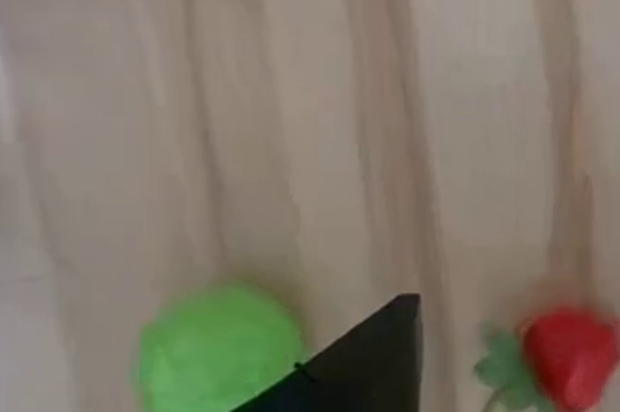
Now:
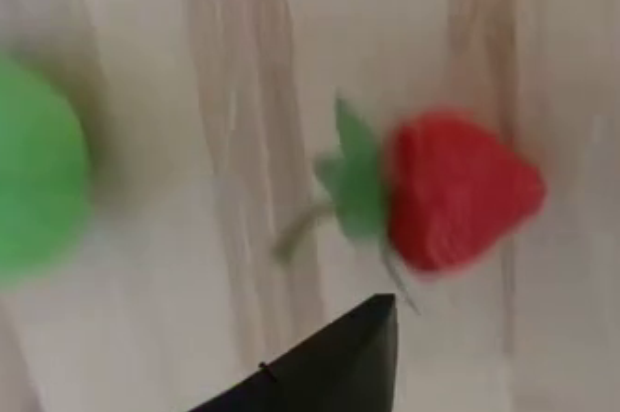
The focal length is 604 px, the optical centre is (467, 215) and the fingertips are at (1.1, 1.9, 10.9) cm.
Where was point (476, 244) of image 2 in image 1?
[593, 389]
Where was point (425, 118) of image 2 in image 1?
[543, 317]
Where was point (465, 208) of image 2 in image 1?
[583, 369]
